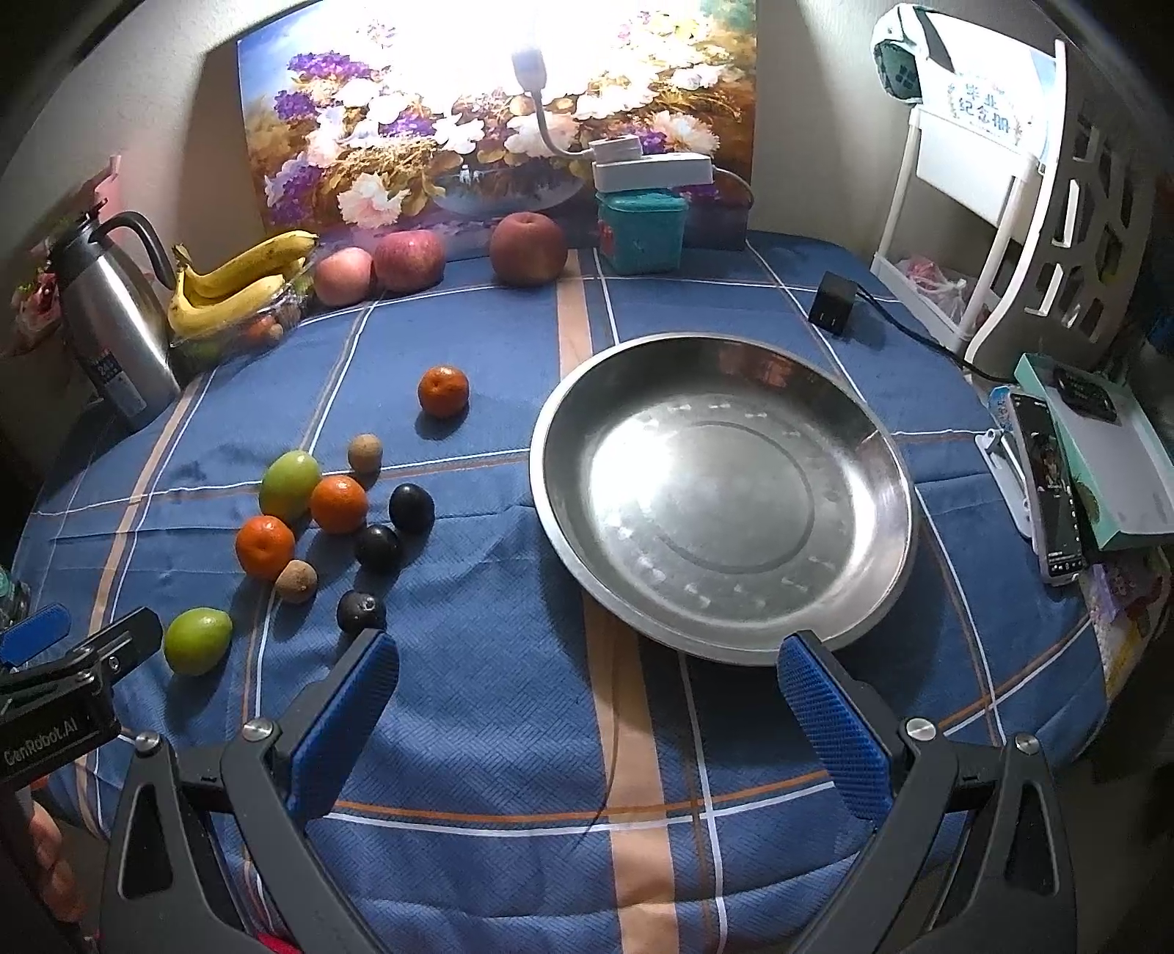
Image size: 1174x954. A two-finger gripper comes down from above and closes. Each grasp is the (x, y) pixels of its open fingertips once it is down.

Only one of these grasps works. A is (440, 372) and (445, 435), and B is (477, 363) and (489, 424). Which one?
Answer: A

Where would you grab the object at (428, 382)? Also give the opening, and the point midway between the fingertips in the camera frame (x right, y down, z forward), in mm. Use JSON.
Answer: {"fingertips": [[398, 410], [495, 395]], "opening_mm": 72, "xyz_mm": [-99, -72, 303]}

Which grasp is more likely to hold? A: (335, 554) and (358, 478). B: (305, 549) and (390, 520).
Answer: A

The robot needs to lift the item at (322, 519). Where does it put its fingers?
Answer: [[311, 545], [379, 487]]

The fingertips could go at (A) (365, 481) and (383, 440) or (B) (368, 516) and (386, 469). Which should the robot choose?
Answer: A

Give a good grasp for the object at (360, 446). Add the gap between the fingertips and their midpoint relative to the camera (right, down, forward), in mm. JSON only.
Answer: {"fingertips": [[340, 478], [397, 443]], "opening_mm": 46, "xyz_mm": [-146, -30, 278]}

